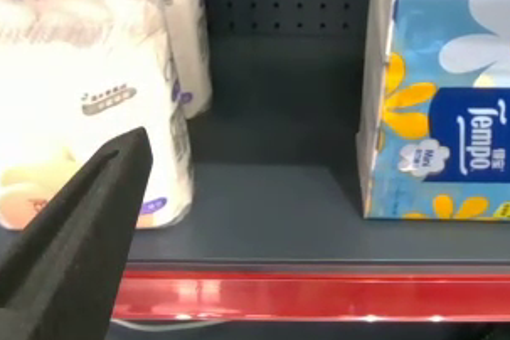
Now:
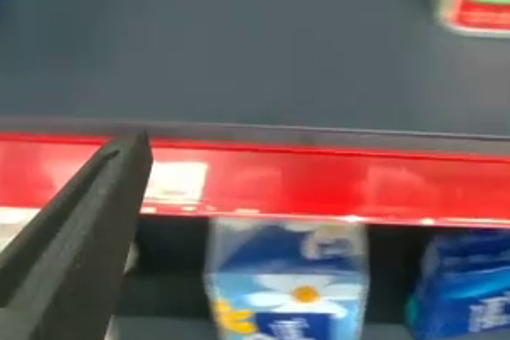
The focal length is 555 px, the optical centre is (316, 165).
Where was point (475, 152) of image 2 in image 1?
out of view
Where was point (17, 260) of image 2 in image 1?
on the gripper
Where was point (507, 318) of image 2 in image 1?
out of view
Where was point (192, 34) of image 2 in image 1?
out of view
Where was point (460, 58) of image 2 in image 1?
out of view
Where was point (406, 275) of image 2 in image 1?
out of view
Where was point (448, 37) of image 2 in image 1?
out of view
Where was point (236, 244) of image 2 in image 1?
out of view
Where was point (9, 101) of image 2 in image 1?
out of view
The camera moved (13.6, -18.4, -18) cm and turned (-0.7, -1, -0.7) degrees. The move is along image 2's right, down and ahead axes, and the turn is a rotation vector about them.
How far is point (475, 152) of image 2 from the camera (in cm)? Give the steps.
Same point in image 1: out of view, so can't triangulate
Estimated depth ≈ 27.6 cm
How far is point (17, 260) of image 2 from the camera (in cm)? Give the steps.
Same point in image 1: it moves with the camera, so can't triangulate
Estimated depth ≈ 8.5 cm
